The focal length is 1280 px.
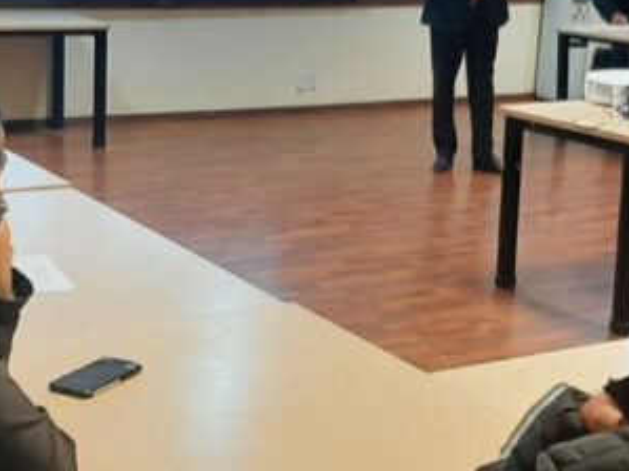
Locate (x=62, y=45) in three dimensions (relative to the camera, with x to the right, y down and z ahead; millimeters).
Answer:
(-1490, -1123, 7532)

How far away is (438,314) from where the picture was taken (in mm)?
4421

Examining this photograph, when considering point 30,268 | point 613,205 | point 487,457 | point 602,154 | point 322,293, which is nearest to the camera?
point 487,457

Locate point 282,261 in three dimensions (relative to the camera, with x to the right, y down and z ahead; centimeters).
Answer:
(-12, 10, 497)

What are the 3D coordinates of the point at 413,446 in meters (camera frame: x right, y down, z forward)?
(0.13, 0.28, 1.72)

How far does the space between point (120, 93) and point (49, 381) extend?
20.3ft

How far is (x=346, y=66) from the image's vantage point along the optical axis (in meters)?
8.67

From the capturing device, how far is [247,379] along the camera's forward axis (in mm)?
1956

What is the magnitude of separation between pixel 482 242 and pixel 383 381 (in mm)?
3462

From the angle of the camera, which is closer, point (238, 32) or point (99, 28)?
point (99, 28)

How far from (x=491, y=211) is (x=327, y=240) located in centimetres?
98

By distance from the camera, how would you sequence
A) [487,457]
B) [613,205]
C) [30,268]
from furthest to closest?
[613,205]
[30,268]
[487,457]

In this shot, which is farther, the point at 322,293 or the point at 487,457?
the point at 322,293

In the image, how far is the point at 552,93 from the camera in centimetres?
935

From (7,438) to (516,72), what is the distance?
27.1 feet

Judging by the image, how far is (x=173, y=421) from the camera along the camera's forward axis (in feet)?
5.87

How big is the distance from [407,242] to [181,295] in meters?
3.02

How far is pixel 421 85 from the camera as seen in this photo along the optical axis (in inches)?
355

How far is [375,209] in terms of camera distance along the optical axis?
5882mm

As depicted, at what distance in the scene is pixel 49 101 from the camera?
7.70 meters

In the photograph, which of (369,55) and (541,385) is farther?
(369,55)

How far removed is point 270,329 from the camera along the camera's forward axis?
2.20 metres

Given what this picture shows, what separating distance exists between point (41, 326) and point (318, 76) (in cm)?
657
